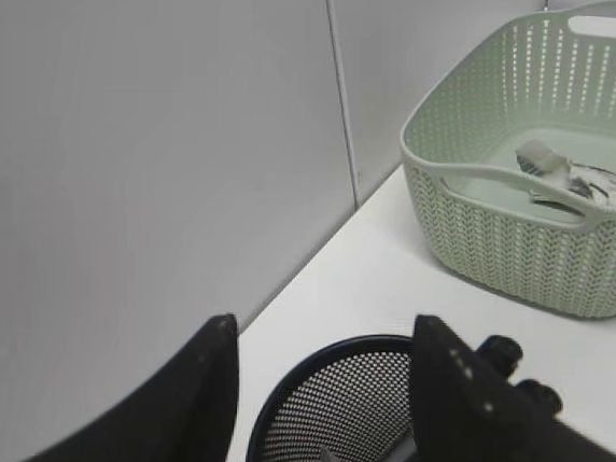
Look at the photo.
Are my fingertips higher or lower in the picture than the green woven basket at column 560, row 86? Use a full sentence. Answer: In the picture, the fingertips appear lower than the green woven basket at column 560, row 86.
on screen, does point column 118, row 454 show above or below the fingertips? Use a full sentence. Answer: In the photo, point column 118, row 454 is below the fingertips.
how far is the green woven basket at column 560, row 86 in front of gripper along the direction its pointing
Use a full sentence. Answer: Only counting the approach direction, the green woven basket at column 560, row 86 is forward of the fingertip plane by 0.335 m.
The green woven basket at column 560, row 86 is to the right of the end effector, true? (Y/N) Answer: Y
